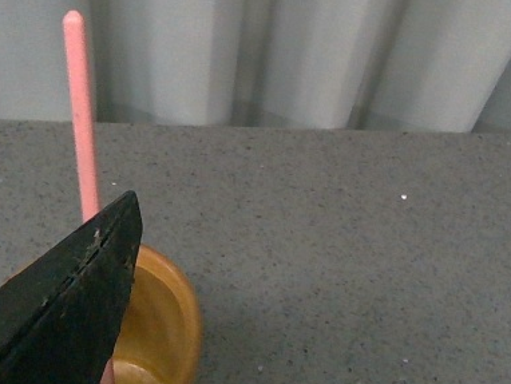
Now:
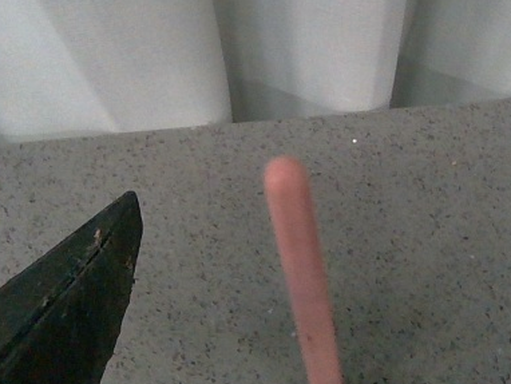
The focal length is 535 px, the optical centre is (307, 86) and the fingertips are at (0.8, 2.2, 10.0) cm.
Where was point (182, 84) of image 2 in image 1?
[56, 79]
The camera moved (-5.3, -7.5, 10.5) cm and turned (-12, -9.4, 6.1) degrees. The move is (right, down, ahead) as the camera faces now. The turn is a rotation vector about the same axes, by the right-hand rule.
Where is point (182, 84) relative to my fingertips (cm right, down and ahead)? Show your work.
Same point in image 1: (56, 79)
Lens distortion: small
With the camera's turn undone = (56, 79) rotated by (12, 9.4, -6.1) degrees = (147, -10)
Shift in y = -10 - 84 = -94 px
Pixels from centre = -10 - 86 = -96 px
Depth = (focal length · move down - pixels from centre · move ahead) / shift = (535 · (-7.5) - (-96) · 10.5) / (-94) = (-4012.5 - (-1008)) / (-94) = -3004.5 / (-94) = 32.0 cm
Right of the camera = (x - centre x) · depth / focal length = (182 - 307) · 32.0 / 535 = -7.5 cm
Down from the camera = (y - centre y) · depth / focal length = (84 - 86) · 32.0 / 535 = -0.1 cm
Offset = (right, down, depth) - fingertips = (-7.5, -0.1, 32.0) - (0.8, 2.2, 10.0) = (-8.3, -2.3, 22.0) cm
Is that point where the fingertips would close? no
